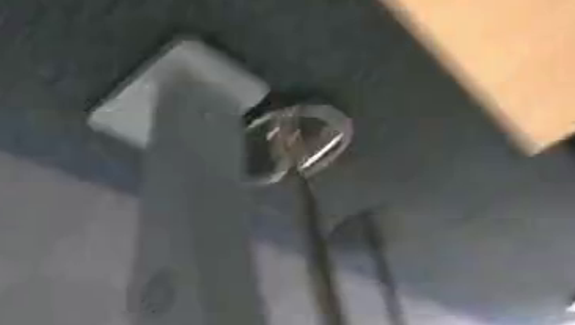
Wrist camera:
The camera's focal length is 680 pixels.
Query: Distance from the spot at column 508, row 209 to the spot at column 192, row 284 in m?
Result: 1.66
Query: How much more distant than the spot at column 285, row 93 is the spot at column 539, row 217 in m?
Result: 0.98
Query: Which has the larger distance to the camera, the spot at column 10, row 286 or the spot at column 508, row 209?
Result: spot at column 508, row 209
